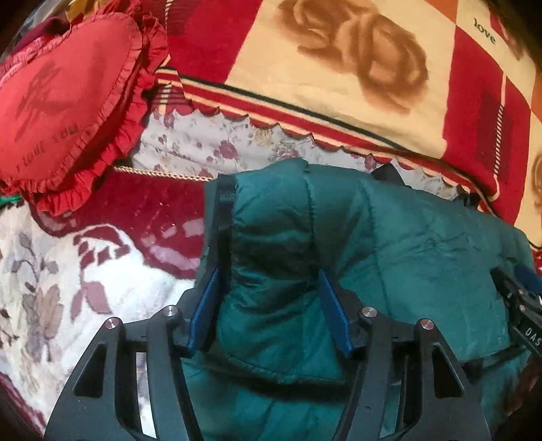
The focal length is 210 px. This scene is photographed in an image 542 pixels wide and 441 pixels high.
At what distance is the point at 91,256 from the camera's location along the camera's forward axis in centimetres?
18.8

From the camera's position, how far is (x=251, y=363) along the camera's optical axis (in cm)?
8.9

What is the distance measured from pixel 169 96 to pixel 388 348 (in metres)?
0.321

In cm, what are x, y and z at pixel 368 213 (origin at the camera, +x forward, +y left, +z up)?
(12.7, -6.6, 0.6)

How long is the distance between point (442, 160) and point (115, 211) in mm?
431

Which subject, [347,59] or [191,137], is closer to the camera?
[347,59]

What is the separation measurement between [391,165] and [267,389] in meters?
0.248

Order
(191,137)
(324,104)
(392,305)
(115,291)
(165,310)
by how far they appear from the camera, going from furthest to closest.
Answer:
(191,137), (324,104), (115,291), (392,305), (165,310)

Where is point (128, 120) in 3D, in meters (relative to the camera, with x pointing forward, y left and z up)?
(0.227, 0.203, 0.148)

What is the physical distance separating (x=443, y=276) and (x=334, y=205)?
0.292 feet

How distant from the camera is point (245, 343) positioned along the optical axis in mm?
93

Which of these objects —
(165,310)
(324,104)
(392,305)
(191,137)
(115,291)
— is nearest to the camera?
(165,310)

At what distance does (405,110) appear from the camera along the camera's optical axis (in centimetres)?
18.1

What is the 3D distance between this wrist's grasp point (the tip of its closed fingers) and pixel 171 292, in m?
0.093

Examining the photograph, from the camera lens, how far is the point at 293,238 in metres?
0.110

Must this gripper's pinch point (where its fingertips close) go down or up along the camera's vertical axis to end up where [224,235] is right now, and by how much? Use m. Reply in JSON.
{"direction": "up", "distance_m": 0.028}

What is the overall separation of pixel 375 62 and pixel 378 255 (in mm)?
224

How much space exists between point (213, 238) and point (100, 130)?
0.859 feet

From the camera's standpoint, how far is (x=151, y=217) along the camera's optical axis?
227 mm

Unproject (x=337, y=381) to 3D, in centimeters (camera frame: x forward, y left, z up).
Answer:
(8.1, -3.6, -8.3)

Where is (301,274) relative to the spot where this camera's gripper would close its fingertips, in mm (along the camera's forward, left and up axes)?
(-16, -19, 6)

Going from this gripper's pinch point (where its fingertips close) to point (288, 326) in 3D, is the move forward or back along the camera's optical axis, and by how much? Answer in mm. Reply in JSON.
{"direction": "back", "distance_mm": 27}

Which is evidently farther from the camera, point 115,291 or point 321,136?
point 321,136

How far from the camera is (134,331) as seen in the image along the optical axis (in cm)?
6.5

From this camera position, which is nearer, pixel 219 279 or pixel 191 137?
pixel 219 279

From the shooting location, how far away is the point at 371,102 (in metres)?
0.187

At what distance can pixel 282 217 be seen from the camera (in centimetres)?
11.0
